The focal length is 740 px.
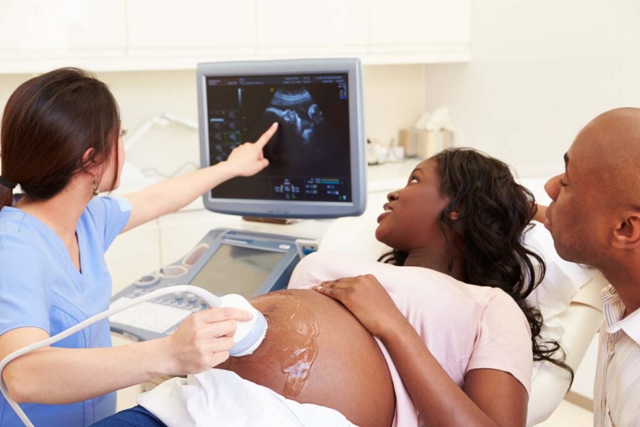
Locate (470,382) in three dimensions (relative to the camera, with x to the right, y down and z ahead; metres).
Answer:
(0.28, 0.32, 1.39)

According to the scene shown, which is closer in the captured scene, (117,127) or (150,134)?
(117,127)

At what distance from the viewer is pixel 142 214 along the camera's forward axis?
1.86m

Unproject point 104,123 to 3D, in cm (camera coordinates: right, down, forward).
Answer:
(-42, -18, 145)

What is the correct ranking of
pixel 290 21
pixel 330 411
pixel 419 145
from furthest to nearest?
pixel 419 145, pixel 290 21, pixel 330 411

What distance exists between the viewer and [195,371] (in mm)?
1132

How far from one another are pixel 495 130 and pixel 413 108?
0.75 m

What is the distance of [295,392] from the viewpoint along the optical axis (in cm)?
128

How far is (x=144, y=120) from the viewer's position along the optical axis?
140 inches

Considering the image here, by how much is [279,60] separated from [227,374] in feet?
3.19

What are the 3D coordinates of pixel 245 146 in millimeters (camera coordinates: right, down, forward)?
(-200, -179, 1978)

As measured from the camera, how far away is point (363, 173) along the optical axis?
1.92 metres

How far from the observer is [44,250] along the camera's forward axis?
1.38 meters

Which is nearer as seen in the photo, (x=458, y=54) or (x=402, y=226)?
(x=402, y=226)

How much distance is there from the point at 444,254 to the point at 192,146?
223 cm

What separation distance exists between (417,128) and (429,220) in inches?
97.7

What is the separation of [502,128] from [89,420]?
8.38 feet

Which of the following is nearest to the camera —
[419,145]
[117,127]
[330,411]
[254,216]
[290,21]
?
[330,411]

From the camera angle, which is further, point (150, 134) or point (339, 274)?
point (150, 134)

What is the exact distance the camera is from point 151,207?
187cm

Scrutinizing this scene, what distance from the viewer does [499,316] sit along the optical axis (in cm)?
149

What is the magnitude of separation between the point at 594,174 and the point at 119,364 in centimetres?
83

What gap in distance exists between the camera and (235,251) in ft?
6.75
